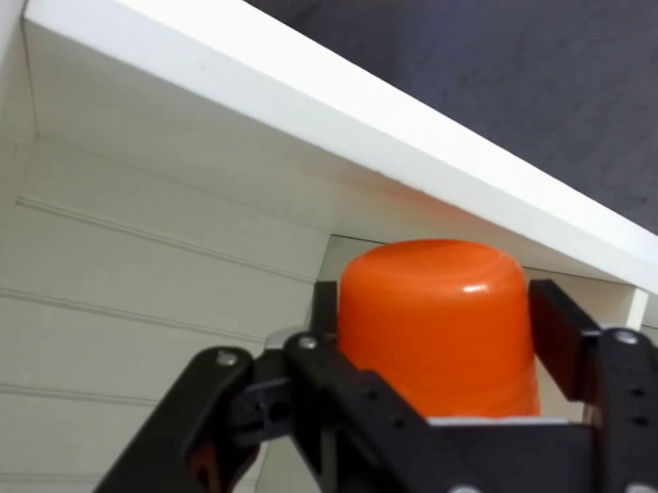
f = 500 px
Depth estimate for the spot at column 423, row 174, please. No need to be exact.
About 16cm.
How far is the white cabinet side panel at column 337, row 116 to the orange cup at column 441, row 363? No need to be exact.
They're about 7cm apart.
For this image, determine the depth of the white cabinet side panel at column 337, row 116. No need to be exact.
Somewhere near 14cm.
Measure how far the spot at column 423, row 174 and the spot at column 94, row 213 are from each other. No need to be exact.
Best guess: 30cm.
If you measured straight from the spot at column 495, row 383 to the spot at column 1, row 298 with a ruler, what would you get? No need to be exact.
35cm or so.
